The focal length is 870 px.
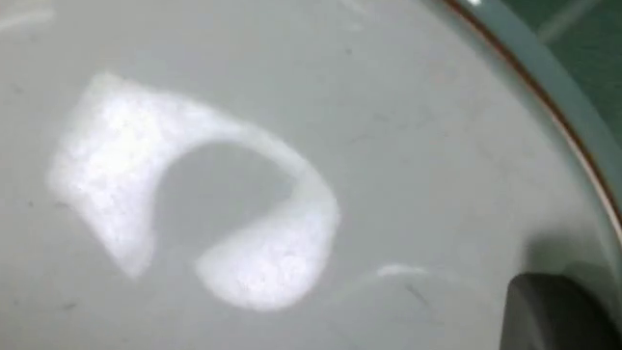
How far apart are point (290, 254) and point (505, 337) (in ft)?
0.112

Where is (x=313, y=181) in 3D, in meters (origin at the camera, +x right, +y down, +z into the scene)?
(0.000, 0.001, 0.130)

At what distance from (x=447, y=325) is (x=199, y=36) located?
2.15 inches

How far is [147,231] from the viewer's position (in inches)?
5.36

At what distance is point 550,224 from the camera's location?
4.40 inches

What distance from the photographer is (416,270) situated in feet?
0.421

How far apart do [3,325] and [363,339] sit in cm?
5.8

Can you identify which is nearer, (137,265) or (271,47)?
(271,47)

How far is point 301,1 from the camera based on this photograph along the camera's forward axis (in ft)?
0.358

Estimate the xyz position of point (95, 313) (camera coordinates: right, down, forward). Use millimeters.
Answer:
(-35, 22, 140)

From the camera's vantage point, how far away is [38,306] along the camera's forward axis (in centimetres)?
14.0

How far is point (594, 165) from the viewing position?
0.341 ft

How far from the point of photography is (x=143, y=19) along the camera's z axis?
0.389ft

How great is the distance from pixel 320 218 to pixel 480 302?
26mm

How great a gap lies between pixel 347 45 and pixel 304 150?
2.1 centimetres

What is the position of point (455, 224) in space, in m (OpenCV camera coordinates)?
(0.020, 0.007, 0.122)

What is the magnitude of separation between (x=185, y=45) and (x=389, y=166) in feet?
0.108

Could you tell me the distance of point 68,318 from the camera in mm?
140

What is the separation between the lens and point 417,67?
10.9 cm
